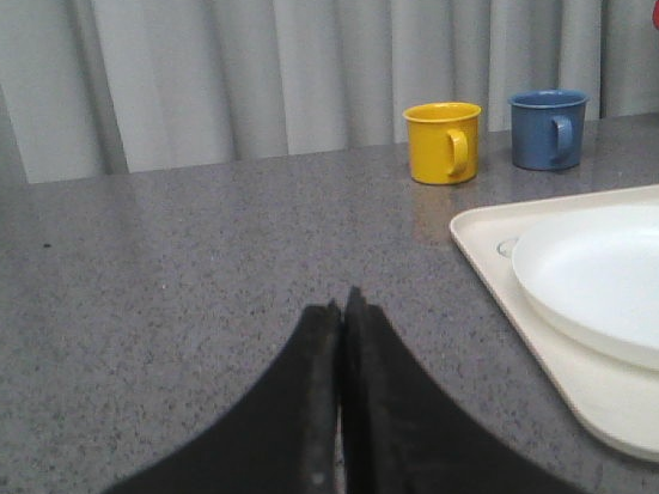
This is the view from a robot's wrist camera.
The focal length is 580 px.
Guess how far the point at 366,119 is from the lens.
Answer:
74.4 centimeters
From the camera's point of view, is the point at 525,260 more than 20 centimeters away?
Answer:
Yes
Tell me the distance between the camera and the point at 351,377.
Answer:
10.3 centimeters
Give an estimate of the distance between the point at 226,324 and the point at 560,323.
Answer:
20.2 centimeters
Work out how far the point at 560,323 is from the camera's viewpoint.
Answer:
32.2 centimeters
